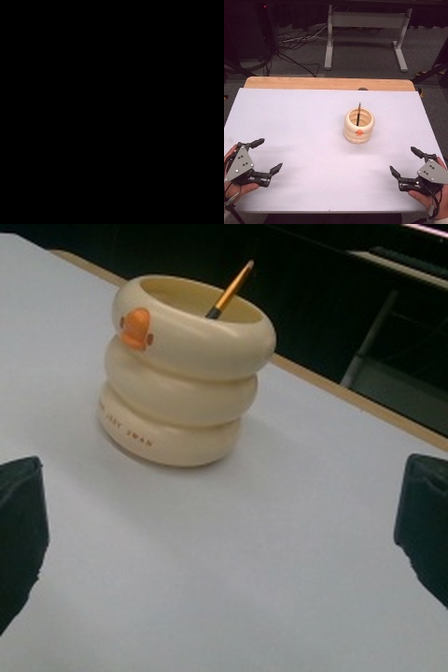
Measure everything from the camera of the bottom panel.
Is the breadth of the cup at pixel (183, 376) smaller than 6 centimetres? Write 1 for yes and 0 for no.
0

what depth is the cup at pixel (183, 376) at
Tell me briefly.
The cup at pixel (183, 376) is at a depth of 22.9 centimetres.

